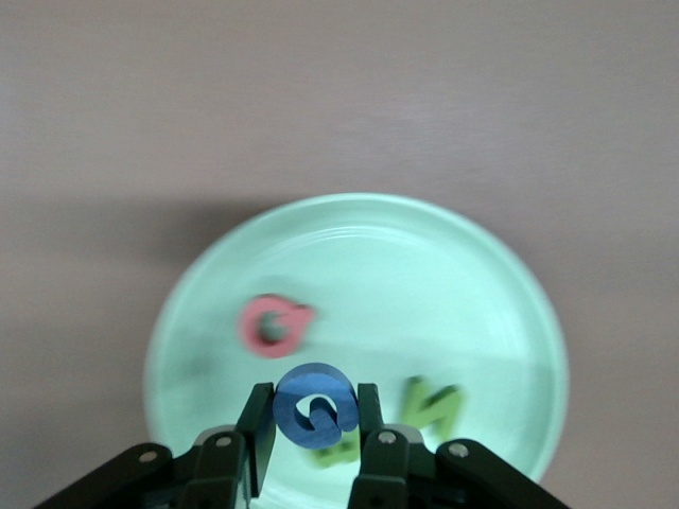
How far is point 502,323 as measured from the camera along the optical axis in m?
0.209

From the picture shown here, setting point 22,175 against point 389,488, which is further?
point 22,175

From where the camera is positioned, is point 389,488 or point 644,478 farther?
point 644,478

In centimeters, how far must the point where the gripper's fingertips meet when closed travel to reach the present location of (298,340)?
5.0

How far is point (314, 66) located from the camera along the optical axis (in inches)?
7.69

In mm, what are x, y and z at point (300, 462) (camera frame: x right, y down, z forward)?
(-23, 113, 223)

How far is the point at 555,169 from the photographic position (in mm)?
202

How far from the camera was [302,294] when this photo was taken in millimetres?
210

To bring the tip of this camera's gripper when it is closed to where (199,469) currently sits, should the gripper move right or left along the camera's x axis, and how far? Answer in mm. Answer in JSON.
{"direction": "left", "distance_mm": 25}

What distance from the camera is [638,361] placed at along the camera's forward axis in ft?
0.716

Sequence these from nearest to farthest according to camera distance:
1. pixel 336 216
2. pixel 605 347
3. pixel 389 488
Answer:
pixel 389 488 → pixel 336 216 → pixel 605 347

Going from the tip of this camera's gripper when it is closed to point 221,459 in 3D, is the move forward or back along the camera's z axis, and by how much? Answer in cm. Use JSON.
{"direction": "back", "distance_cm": 5.6}

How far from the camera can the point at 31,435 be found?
0.227 m

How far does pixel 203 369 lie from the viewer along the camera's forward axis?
209mm

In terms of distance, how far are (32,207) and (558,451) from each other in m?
0.310

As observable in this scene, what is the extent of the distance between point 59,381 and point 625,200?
1.025 ft

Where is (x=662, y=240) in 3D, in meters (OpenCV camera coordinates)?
(0.164, -0.008, 0.208)

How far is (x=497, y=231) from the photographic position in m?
0.208

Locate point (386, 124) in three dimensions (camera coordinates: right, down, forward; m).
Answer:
(0.022, -0.064, 0.200)

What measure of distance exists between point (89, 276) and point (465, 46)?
0.221m

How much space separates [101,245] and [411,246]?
0.520 feet

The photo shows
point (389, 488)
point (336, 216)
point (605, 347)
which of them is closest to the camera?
point (389, 488)

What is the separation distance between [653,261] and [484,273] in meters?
0.090

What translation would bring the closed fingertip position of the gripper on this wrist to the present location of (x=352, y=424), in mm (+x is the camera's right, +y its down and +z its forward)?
(15, 1, -16)

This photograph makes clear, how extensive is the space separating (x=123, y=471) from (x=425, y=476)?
7.7 cm

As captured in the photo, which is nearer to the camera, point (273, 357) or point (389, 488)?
point (389, 488)

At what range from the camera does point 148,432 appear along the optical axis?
0.227m
